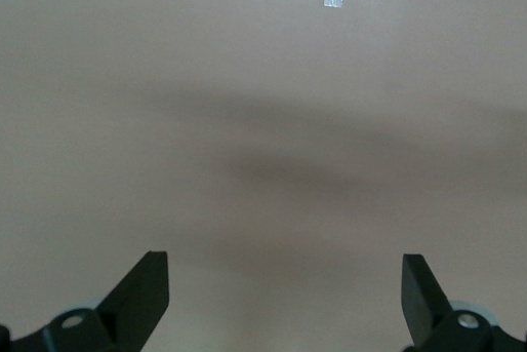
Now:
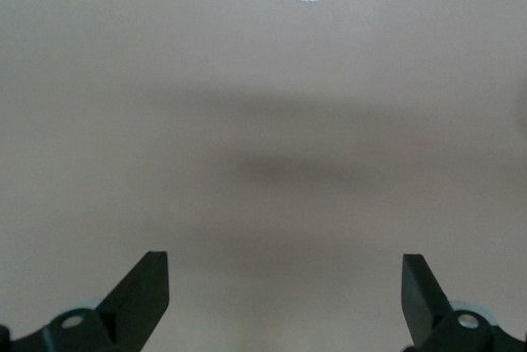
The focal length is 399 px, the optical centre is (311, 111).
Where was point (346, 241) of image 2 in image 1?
[347, 247]
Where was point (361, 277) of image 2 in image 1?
[359, 284]
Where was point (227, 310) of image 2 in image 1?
[223, 307]
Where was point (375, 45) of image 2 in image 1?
[393, 56]
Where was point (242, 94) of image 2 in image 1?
[258, 93]
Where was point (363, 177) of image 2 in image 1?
[370, 184]
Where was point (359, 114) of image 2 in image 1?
[371, 122]
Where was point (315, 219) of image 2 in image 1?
[319, 222]
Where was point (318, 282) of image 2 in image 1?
[316, 286]
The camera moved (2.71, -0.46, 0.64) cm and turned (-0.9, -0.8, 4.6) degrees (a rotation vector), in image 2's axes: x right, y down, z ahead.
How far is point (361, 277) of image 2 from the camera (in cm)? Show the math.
Match in image 1: (359, 284)
Lens distortion: small
Corrected for the turn = (359, 284) rotated by (0.9, 0.8, -4.6) degrees = (378, 272)
Disparity in x = 378 − 361 = 17 px
Pixels from centre = 378 − 311 = 67 px
Depth = (focal length × move right − pixels from centre × move ahead) / disparity = (399 × 2.71 − 67 × 0.64) / 17 = (1081.29 − 42.88) / 17 = 1038.41 / 17 = 61.1 cm
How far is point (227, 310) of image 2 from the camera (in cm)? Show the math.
Match in image 1: (223, 307)
Lens distortion: small
Corrected for the turn = (223, 307) rotated by (0.9, 0.8, -4.6) degrees = (245, 305)
Disparity in x = 245 − 227 = 18 px
Pixels from centre = 245 − 311 = -66 px
Depth = (focal length × move right − pixels from centre × move ahead) / disparity = (399 × 2.71 − (-66) × 0.64) / 18 = (1081.29 − (-42.24)) / 18 = 1123.53 / 18 = 62.4 cm
